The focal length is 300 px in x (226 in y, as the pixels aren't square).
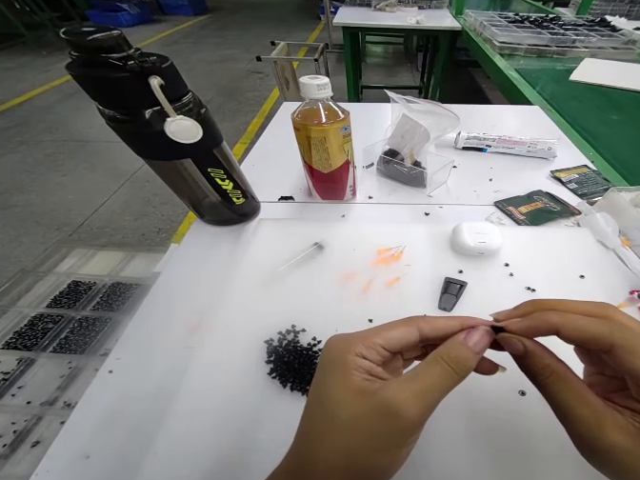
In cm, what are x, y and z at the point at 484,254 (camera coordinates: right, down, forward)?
(17.8, 2.1, 28.9)

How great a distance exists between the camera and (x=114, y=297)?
698mm

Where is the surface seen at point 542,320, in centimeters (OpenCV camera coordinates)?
(10.2, 4.9, 11.5)

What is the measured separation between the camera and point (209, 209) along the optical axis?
413mm

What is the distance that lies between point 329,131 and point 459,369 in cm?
32.4

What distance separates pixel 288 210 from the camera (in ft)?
1.40

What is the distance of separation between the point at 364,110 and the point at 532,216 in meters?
0.37

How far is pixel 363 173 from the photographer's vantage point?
1.579 feet

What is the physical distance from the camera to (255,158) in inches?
21.51

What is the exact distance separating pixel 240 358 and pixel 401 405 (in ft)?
0.62

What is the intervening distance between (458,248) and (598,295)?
156 millimetres

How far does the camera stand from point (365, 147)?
486mm

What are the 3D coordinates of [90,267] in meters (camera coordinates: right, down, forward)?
(-0.474, 0.082, 0.779)

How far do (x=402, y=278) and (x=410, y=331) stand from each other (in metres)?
0.16

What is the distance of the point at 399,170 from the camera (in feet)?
1.42

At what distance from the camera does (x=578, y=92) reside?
0.67m

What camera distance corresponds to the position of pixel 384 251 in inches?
12.90

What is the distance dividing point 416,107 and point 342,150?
0.386 feet
